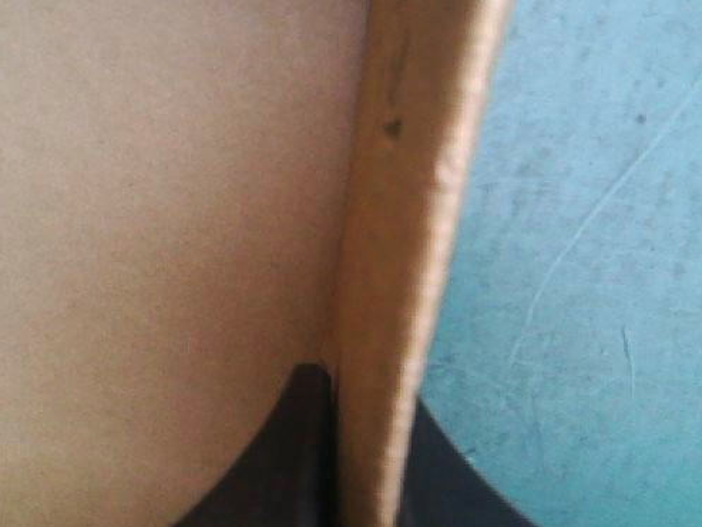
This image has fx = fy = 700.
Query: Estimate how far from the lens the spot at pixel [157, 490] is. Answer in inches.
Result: The depth is 6.8 in.
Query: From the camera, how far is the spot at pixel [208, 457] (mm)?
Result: Close to 172 mm.
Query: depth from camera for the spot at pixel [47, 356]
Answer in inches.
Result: I'd estimate 6.5 in.
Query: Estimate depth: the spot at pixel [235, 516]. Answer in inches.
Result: Roughly 3.0 in.
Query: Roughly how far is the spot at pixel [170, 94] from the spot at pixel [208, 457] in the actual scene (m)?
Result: roughly 0.086 m
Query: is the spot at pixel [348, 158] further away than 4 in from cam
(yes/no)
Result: yes
